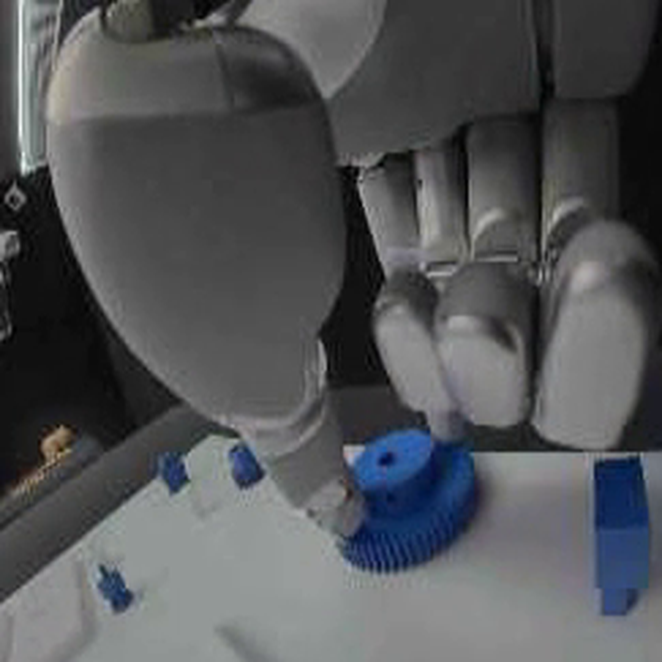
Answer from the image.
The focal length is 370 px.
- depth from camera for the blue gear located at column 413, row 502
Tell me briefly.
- Looks like 12.0 centimeters.
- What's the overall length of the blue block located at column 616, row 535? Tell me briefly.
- Best guess, 3.2 centimeters.
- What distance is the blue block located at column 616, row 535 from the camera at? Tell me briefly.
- About 6.3 centimeters.
